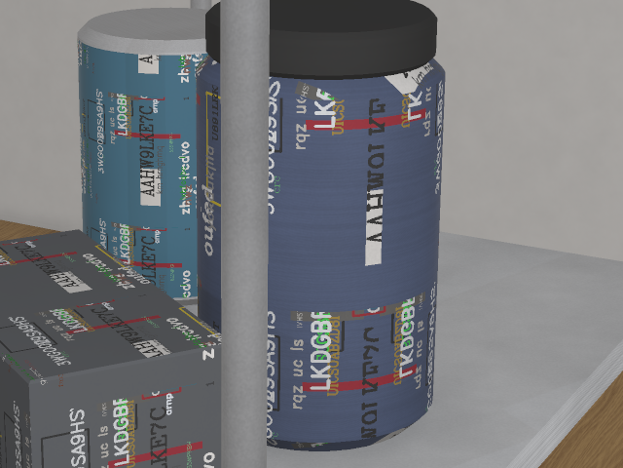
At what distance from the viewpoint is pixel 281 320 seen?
56.8 cm

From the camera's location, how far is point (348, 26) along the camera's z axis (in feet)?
1.807

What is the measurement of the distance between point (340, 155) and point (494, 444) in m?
0.119

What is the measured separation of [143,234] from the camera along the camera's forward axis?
2.303 ft

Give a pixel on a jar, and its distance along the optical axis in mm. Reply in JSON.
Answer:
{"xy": [339, 215], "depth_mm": 555}

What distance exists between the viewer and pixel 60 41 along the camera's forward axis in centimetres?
390.4

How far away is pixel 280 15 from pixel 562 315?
21.0cm

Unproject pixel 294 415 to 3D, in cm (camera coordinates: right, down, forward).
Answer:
(-0.6, 6.0, 57.7)

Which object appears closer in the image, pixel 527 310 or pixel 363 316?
pixel 363 316

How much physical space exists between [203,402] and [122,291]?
0.056 m

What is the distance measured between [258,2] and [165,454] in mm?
181

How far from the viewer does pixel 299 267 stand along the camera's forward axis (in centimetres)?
56.1

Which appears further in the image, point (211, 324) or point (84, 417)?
point (211, 324)

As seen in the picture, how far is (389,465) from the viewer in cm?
57.8

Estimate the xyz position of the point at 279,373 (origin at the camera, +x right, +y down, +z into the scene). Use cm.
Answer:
(-1.0, 4.6, 57.4)

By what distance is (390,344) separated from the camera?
57.7 cm

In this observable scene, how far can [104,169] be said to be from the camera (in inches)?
27.63

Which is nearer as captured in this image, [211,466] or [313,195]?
[211,466]
